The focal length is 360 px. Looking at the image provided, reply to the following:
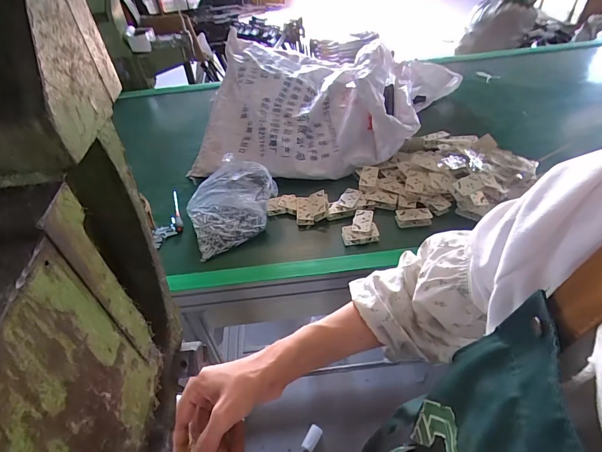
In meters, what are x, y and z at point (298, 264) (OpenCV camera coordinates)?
(-0.005, 0.083, 0.777)

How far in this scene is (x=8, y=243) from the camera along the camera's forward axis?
12.4 centimetres

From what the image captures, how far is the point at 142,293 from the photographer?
0.242 m

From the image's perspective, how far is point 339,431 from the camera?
1.305m

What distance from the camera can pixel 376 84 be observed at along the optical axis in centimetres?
98.5

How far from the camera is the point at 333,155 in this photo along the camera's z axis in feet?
3.298

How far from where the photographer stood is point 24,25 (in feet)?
0.434

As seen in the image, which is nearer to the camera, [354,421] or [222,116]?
[222,116]

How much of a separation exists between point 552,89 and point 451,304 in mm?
1482

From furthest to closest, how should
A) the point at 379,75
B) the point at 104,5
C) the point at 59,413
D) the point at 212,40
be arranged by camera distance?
the point at 212,40, the point at 104,5, the point at 379,75, the point at 59,413

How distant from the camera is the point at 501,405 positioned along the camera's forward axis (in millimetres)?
227

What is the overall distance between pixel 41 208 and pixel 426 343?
37.8 cm

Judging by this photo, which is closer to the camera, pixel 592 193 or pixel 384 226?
pixel 592 193

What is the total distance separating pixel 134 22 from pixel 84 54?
2177 mm

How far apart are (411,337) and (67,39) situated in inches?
15.07

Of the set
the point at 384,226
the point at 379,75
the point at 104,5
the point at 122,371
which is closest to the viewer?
the point at 122,371

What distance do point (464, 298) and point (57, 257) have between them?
0.325 metres

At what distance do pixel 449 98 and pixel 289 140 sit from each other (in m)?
0.692

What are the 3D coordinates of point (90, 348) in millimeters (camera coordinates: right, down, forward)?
(-87, 51, 149)

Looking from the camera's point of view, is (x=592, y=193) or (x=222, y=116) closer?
(x=592, y=193)

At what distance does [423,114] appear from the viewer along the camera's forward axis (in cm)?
126.9

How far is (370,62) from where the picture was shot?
102.2 cm

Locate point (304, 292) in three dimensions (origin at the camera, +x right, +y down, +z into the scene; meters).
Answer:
(0.007, 0.148, 0.804)
